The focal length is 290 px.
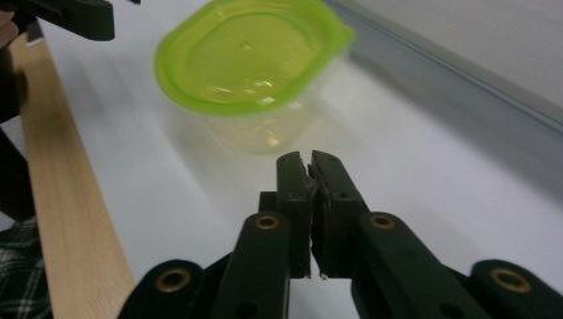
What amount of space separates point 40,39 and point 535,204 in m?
0.460

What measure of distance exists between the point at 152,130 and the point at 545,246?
0.826 ft

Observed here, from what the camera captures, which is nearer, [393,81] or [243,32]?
[243,32]

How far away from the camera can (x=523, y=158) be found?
0.164 metres

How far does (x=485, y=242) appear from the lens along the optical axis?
0.145m

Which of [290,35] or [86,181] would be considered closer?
[290,35]

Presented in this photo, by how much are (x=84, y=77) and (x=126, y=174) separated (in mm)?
130

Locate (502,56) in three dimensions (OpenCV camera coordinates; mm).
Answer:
(143, -66, 185)

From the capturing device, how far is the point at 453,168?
168 millimetres

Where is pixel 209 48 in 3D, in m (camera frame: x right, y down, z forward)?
(-0.046, -0.071, 0.185)

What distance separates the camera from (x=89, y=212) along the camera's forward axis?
0.195 metres

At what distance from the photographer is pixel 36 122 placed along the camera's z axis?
0.817 ft

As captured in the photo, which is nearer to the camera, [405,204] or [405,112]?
[405,204]

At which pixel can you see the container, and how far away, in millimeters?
[246,56], 185 millimeters

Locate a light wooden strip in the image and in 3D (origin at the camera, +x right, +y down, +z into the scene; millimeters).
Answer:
(60, 200), at (-157, 29, 204)

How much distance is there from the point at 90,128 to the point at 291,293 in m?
0.204

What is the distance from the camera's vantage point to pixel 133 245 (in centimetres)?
17.8

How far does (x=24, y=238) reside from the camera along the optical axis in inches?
11.91

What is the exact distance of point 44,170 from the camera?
0.722ft
